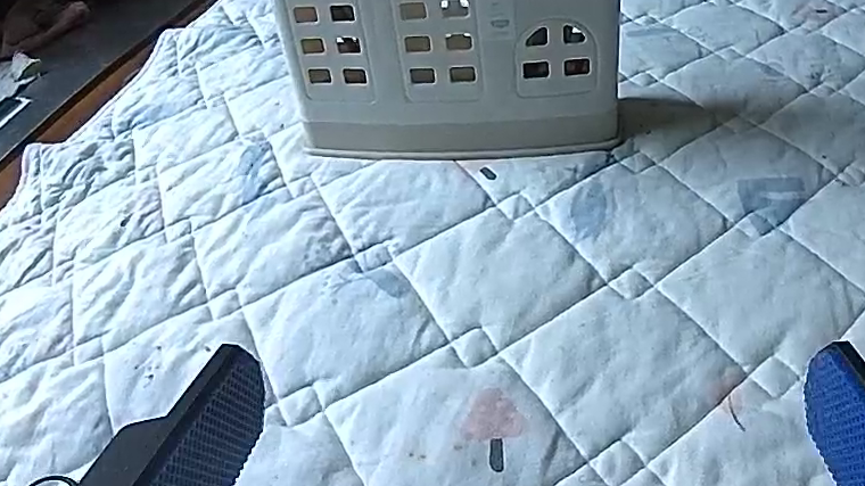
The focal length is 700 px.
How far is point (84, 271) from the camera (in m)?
0.338
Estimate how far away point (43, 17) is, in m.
0.709
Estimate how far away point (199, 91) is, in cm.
50.8
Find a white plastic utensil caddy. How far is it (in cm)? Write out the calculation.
Position in the image: (427, 38)
Endpoints: (280, 36), (618, 9)
Apparent span = √((618 - 280)² + (36 - 9)²) = 339 px
True span ≈ 18.7 cm
Depth = focal length · true span / apparent span = 700 · 18.7 / 339 = 38.6 cm
